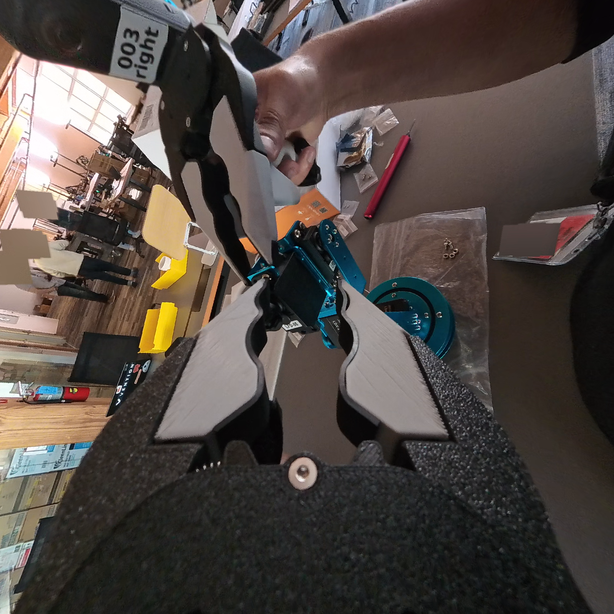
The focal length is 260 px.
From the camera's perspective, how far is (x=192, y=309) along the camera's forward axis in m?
1.48

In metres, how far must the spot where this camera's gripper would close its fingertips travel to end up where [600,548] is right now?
0.36

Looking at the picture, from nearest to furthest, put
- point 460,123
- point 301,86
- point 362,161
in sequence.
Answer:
point 301,86
point 460,123
point 362,161

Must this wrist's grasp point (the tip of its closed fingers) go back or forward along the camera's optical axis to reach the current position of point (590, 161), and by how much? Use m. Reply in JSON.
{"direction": "forward", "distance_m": 0.159}

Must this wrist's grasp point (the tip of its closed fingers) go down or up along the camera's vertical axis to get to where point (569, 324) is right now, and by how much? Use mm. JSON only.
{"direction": "down", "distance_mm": 34}

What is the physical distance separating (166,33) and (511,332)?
1.385 ft

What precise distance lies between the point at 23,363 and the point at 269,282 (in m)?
5.79

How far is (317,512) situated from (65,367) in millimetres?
5928

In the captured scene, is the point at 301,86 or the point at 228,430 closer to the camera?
the point at 228,430

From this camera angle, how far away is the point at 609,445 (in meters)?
0.25

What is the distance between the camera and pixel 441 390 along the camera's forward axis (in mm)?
73

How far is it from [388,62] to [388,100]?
3.2 cm

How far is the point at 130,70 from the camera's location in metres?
0.16

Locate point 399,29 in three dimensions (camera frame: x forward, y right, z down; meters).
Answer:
(0.216, 0.077, -0.232)

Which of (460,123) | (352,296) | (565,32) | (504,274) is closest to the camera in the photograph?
(352,296)

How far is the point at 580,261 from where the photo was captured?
0.29 metres

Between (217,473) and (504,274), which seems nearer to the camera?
(217,473)

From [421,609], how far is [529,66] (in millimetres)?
406

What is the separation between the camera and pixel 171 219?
4.307 feet

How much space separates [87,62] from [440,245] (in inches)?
16.47

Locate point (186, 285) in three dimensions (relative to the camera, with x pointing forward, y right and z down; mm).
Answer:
(1612, -751, -133)

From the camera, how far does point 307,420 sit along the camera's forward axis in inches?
18.45

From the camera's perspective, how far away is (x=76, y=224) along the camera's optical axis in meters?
4.85

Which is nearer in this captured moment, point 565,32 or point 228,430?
point 228,430

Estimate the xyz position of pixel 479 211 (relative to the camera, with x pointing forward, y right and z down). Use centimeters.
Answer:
(37.5, 25.1, -13.8)

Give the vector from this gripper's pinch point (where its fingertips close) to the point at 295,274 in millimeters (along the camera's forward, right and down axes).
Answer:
(12, -7, -7)

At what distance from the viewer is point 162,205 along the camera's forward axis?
127.8 centimetres
